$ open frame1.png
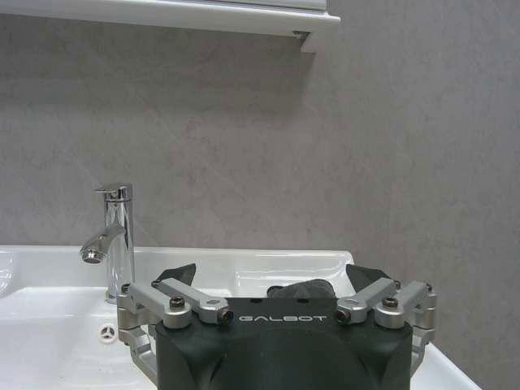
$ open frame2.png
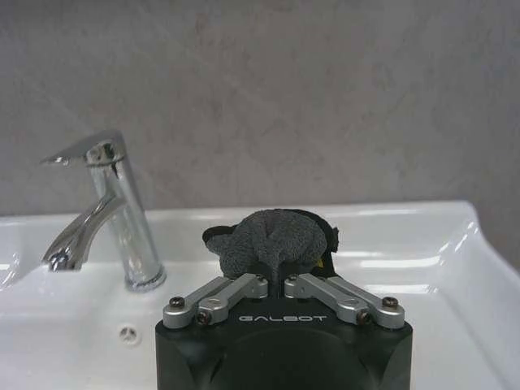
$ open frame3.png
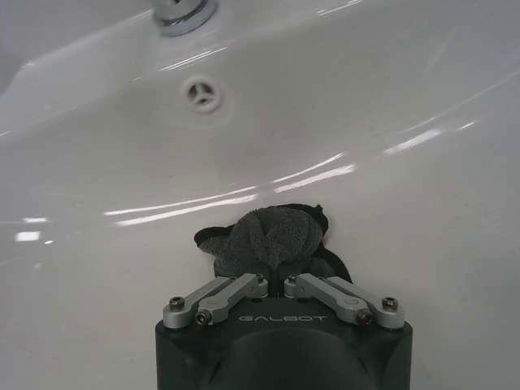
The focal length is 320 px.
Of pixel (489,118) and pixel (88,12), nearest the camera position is pixel (489,118).
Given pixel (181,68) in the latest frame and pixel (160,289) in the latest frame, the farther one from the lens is pixel (160,289) in the latest frame.
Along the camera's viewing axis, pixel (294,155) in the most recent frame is 261 millimeters out.
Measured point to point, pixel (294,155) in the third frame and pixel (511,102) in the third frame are 155 millimeters apart.
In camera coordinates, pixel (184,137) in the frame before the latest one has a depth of 393 millimeters.
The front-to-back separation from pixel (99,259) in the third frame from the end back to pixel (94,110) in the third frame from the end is 148 millimeters.
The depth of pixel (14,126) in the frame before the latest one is 407 millimeters.
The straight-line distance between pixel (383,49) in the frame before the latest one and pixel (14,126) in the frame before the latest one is 459 millimeters.
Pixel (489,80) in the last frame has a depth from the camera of 215 millimeters.
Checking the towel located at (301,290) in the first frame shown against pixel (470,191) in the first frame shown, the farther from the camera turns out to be pixel (470,191) in the first frame shown.
